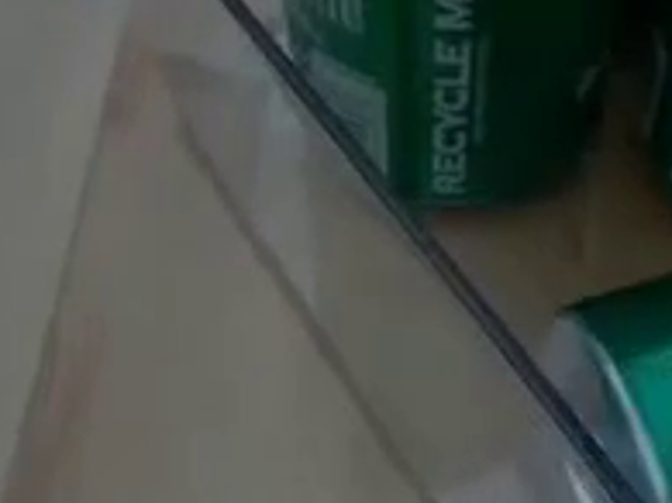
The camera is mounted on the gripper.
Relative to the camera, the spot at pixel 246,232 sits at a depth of 9.8 inches.
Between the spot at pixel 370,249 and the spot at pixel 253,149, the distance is 1.5 inches.
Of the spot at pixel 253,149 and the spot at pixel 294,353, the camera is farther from the spot at pixel 253,149.
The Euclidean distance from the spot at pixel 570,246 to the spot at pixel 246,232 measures 2.8 inches.
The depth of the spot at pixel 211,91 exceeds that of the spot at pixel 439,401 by 2.2 inches.
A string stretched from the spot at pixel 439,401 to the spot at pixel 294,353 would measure 1.2 inches.
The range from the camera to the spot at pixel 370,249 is 9.6 inches.
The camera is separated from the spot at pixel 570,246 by 9.6 inches.
